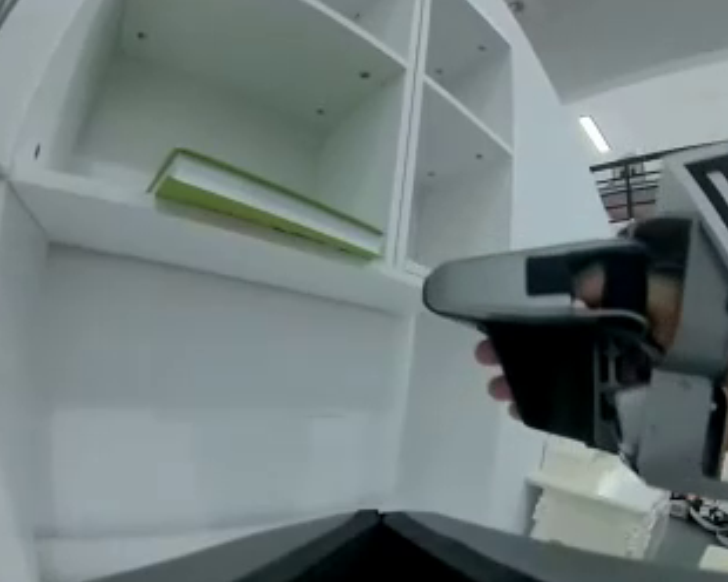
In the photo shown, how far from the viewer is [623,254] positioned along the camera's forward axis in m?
0.13

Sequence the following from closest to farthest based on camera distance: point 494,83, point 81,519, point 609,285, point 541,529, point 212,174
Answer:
point 609,285 → point 212,174 → point 81,519 → point 494,83 → point 541,529

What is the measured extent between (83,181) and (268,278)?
11.99 inches

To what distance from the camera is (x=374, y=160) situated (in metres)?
0.51

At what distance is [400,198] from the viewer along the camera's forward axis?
18.11 inches

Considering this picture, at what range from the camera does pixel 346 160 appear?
56.9 cm

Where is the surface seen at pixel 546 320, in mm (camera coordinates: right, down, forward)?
(78, 11, 141)

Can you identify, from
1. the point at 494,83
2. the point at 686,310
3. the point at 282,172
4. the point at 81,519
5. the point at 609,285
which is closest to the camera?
the point at 686,310

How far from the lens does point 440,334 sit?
2.366ft

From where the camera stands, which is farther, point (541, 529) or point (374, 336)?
point (541, 529)

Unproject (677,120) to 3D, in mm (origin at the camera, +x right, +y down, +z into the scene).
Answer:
(4351, -2598, 3857)

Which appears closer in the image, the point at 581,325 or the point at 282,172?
the point at 581,325

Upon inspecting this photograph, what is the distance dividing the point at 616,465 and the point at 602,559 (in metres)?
1.65

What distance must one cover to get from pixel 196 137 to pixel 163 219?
29.8 cm

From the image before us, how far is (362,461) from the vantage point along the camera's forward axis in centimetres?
68.3

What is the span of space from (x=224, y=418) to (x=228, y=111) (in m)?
0.51

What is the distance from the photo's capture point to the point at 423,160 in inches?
28.55

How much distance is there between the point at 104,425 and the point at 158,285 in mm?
218

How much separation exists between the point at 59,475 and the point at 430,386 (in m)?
0.67

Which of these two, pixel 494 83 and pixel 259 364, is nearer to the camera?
pixel 259 364

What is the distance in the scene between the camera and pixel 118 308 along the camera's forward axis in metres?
0.45

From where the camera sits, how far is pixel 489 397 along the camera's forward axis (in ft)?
1.97

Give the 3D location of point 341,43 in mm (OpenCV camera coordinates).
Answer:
(-33, -346, 455)
